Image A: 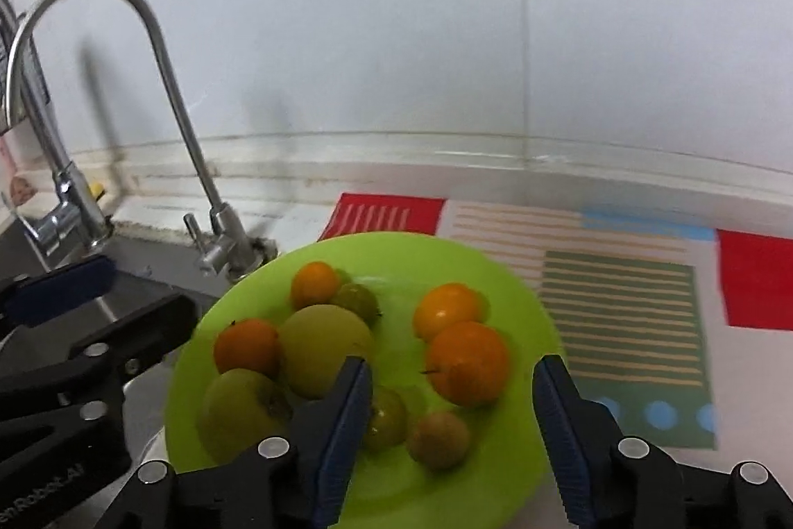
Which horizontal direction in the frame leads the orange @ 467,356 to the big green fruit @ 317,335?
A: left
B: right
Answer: A
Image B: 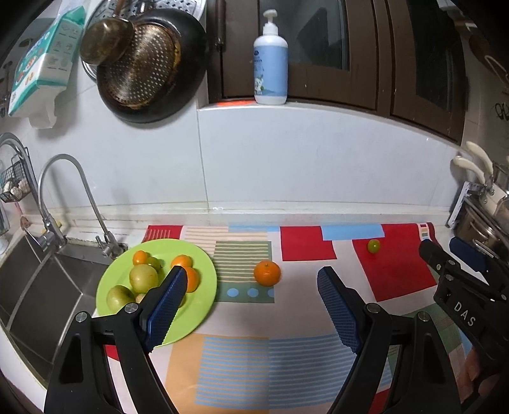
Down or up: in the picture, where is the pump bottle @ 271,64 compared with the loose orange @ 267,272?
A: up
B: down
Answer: A
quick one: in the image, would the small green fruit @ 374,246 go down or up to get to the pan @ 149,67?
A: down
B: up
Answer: B
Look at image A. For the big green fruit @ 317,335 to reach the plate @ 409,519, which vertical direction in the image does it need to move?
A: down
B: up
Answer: A
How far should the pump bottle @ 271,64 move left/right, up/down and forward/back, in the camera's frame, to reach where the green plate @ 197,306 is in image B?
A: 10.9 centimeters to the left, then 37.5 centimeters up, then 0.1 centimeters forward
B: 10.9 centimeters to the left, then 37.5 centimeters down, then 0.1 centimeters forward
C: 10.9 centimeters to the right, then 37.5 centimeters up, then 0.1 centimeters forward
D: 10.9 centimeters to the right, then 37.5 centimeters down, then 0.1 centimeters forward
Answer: B
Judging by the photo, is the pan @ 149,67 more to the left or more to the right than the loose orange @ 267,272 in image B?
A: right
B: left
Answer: B
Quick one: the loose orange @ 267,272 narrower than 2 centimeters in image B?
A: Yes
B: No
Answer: B
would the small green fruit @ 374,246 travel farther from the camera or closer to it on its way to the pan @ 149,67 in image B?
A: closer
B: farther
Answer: A
